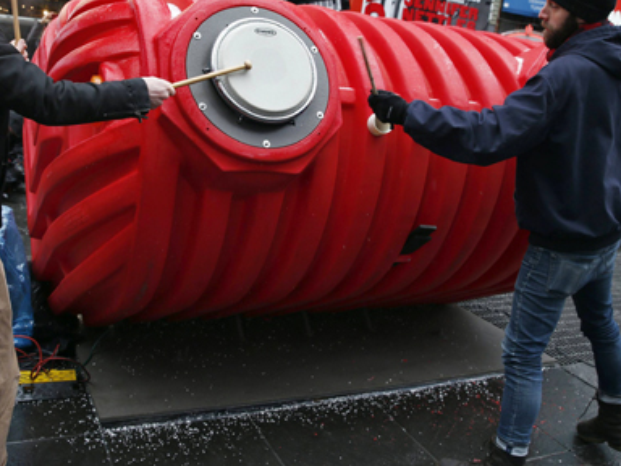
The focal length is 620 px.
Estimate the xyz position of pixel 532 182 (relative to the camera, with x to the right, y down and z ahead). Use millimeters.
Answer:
(820, -192, 2382)

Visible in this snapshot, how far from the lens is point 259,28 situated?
92.2 inches

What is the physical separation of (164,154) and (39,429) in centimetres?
124

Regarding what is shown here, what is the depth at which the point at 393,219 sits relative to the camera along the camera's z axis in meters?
2.77

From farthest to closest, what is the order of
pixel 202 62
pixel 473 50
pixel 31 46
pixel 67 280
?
pixel 31 46 > pixel 473 50 > pixel 67 280 > pixel 202 62

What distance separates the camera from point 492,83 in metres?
2.98

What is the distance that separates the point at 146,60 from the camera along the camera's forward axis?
220 centimetres

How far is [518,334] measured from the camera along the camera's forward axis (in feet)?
8.06

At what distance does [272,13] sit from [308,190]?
2.36 feet

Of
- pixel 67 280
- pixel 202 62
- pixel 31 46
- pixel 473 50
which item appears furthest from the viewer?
pixel 31 46

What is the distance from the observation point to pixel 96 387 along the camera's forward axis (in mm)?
2769

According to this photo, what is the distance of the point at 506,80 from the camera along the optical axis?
3084 millimetres

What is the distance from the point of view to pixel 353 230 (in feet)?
8.80

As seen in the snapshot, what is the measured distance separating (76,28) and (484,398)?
260 centimetres

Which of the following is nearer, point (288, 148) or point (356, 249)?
point (288, 148)

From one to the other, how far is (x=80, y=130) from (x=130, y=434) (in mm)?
1254

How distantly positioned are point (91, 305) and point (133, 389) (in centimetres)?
43

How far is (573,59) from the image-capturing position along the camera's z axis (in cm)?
224

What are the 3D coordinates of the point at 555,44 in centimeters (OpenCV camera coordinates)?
(95, -73, 247)

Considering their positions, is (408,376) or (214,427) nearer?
(214,427)

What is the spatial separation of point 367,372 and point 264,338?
581 mm

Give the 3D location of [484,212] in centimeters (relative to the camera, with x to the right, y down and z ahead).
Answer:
(80, -10, 298)

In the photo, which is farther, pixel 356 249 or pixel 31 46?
pixel 31 46
